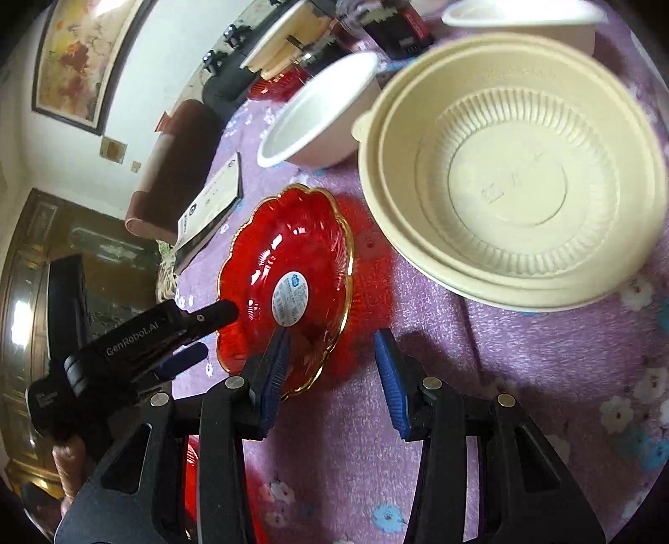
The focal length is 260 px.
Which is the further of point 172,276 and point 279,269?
point 172,276

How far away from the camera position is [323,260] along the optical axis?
166 millimetres

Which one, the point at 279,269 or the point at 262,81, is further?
the point at 262,81

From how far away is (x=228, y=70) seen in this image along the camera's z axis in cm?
96.3

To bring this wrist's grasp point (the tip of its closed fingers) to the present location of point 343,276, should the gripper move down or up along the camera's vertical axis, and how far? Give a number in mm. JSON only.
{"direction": "up", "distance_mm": 35}

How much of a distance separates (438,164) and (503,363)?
0.100 metres

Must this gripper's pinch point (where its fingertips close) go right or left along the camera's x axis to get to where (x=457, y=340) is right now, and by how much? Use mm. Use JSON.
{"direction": "right", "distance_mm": 54}

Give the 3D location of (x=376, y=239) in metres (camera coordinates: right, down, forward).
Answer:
(0.026, -0.019, 0.142)

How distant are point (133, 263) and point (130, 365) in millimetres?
3252

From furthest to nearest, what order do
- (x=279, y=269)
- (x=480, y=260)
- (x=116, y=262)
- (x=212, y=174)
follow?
(x=116, y=262), (x=212, y=174), (x=279, y=269), (x=480, y=260)

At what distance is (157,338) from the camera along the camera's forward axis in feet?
0.330

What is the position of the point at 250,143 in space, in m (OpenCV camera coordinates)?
(-0.120, -0.196, 0.341)

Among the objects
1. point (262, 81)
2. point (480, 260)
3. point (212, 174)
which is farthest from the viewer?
point (212, 174)

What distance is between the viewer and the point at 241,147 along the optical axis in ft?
1.184

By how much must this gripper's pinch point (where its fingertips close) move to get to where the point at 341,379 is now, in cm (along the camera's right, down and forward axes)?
(0.5, 2.2, 0.7)

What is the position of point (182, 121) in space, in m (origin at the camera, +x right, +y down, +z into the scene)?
(-0.896, -0.924, 1.168)

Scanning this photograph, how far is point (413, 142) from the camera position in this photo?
10.8 centimetres

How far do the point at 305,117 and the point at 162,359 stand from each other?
0.713 feet

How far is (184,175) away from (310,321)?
1383mm

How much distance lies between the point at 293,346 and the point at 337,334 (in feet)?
0.130

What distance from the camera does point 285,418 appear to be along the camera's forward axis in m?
0.156

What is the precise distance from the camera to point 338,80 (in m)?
0.175

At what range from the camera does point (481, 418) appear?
2.46 inches

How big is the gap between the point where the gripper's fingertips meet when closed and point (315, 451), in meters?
0.074

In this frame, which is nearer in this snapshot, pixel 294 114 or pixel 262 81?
pixel 294 114

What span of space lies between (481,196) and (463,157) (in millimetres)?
27

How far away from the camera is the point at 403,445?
10.1 centimetres
